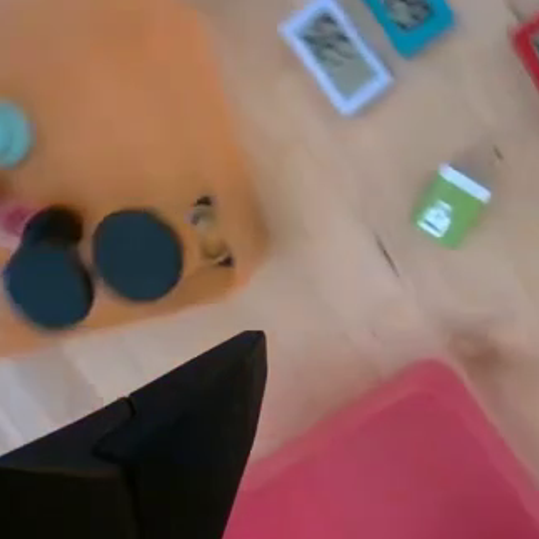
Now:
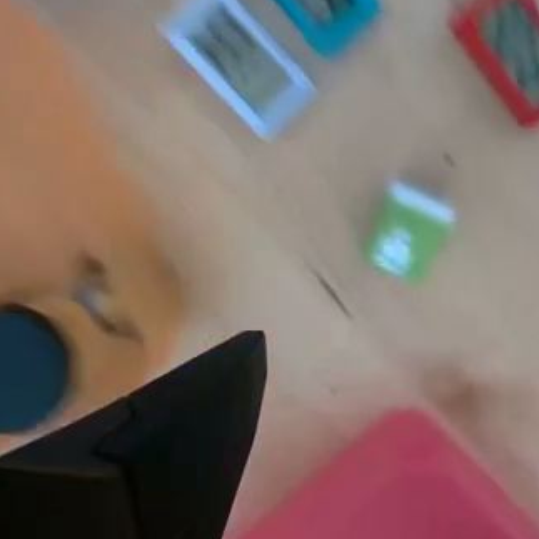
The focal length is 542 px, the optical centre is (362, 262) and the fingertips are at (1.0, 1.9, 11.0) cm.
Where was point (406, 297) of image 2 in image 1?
[446, 262]
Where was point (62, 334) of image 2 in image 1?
[179, 235]
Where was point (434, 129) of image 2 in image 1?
[487, 125]
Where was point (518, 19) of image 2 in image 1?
out of view
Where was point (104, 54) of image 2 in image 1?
[234, 41]
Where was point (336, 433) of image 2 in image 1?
[373, 372]
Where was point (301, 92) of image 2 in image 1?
[382, 84]
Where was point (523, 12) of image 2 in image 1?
out of view
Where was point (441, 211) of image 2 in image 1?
[481, 192]
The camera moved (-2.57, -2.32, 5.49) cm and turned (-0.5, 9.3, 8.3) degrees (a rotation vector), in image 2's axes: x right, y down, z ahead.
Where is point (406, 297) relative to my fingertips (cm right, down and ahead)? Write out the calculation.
Match in image 1: (446, 262)
Lens distortion: small
Corrected for the turn = (446, 262) rotated by (0.5, -9.3, -8.3) degrees = (356, 252)
Parallax in x = 356 − 406 = -50 px
Pixels from centre = 356 − 362 = -6 px
Depth = (focal length × move right − pixels from centre × move ahead) / parallax = (542 × (-2.57) − (-6) × 5.49) / (-50) = (-1392.94 − (-32.94)) / (-50) = -1360 / (-50) = 27.2 cm
Right of the camera = (x − centre x) × depth / focal length = (406 − 362) × 27.2 / 542 = 2.2 cm
Down from the camera = (y − centre y) × depth / focal length = (297 − 262) × 27.2 / 542 = 1.8 cm
From the fingertips = (right, down, depth) − fingertips = (2.2, 1.8, 27.2) − (1.0, 1.9, 11.0) = (1.2, -0.1, 16.2) cm
Would closing now pinch that exact spot? no
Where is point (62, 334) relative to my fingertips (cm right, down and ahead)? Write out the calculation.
Match in image 1: (179, 235)
Lens distortion: small
Corrected for the turn = (179, 235) rotated by (0.5, -9.3, -8.3) degrees = (72, 263)
Parallax in y = 263 − 334 = -71 px
Pixels from centre = 263 − 262 = 1 px
Depth = (focal length × move down − pixels from centre × move ahead) / parallax = (542 × (-2.32) − 1 × 5.49) / (-71) = (-1257.44 − 5.49) / (-71) = -1262.93 / (-71) = 17.8 cm
Right of the camera = (x − centre x) × depth / focal length = (62 − 362) × 17.8 / 542 = -9.9 cm
Down from the camera = (y − centre y) × depth / focal length = (334 − 262) × 17.8 / 542 = 2.4 cm
From the fingertips = (right, down, depth) − fingertips = (-9.9, 2.4, 17.8) − (1.0, 1.9, 11.0) = (-10.9, 0.5, 6.8) cm
Would closing now pinch that exact spot? no
